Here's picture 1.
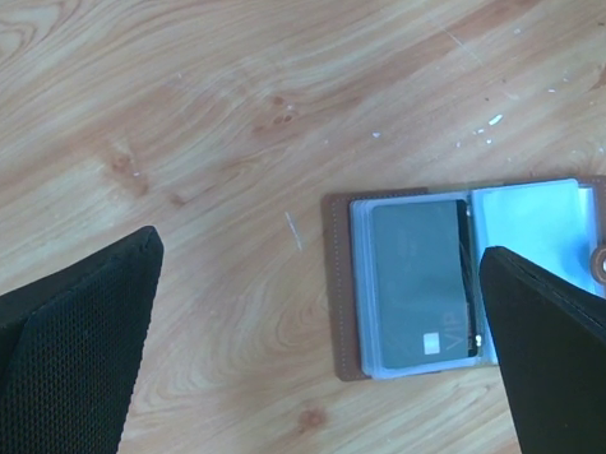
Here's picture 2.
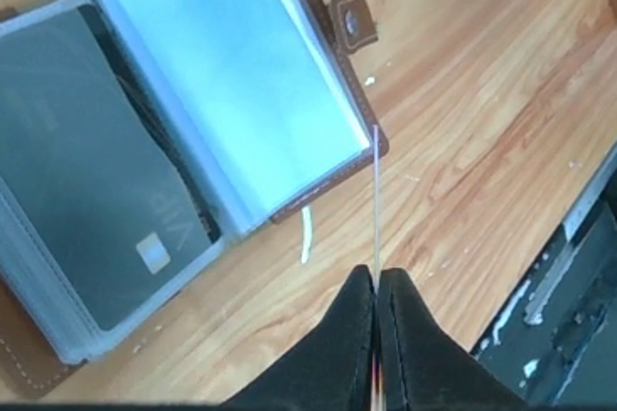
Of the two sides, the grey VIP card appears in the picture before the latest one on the right.
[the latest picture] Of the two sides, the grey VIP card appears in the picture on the left.
